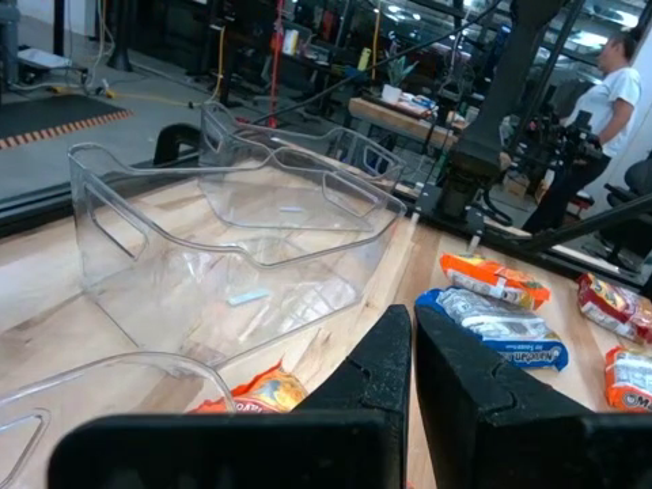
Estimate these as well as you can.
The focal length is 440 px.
**Question:** Work out how far the orange packet at pixel 254,394 is from the camera's viewpoint. (in cm) Round it.
**Answer:** 27 centimeters

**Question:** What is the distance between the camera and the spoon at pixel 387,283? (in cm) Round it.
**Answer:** I can't find the spoon in this picture.

**Question:** What distance separates pixel 159,404 from the camera? (in cm) Round it.
**Answer:** 30 centimeters

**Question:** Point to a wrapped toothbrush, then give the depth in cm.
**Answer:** I can't tell, because I don't see any wrapped toothbrush.

